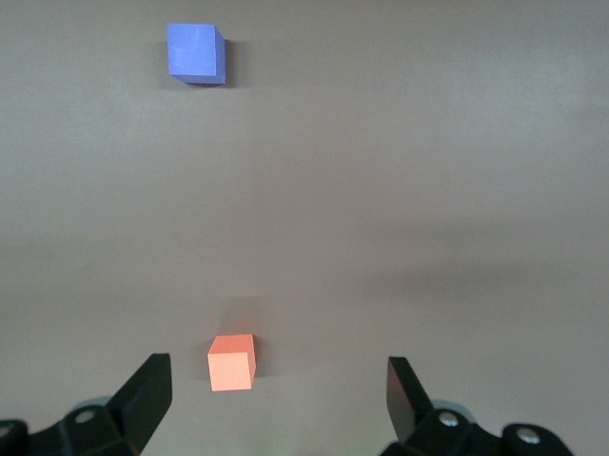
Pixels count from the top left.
Question: the orange block seen at (230, 361) how wide
I need it in cm. Round it. Number only.
Answer: 7

Question: Estimate the distance between the camera and the purple block seen at (197, 53). I need it in cm. Round it. Number only.
Answer: 45

Question: need width of the purple block seen at (197, 53)
I need it in cm. Round it. Number only.
Answer: 7

Question: In this picture, how far from the camera is the orange block seen at (230, 361)? I need it in cm. Round it. Number only.
Answer: 55

